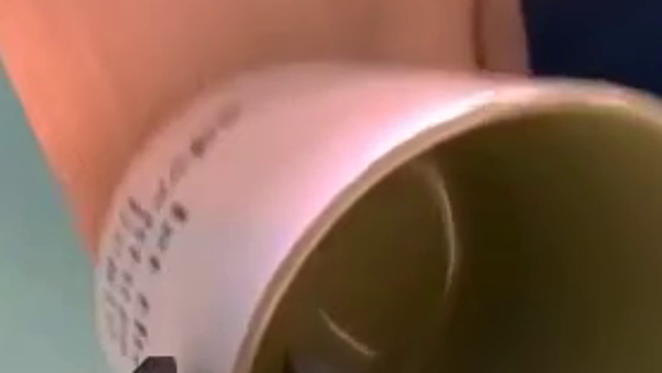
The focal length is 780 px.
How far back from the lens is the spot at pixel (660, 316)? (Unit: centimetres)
15.5 centimetres
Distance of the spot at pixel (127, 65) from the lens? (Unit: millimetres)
173 millimetres
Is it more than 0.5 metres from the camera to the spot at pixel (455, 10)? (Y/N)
N
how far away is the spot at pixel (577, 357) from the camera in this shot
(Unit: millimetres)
169 millimetres
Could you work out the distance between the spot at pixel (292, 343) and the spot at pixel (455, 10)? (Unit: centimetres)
9.3 centimetres
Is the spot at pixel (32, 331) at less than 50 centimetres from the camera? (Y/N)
Y
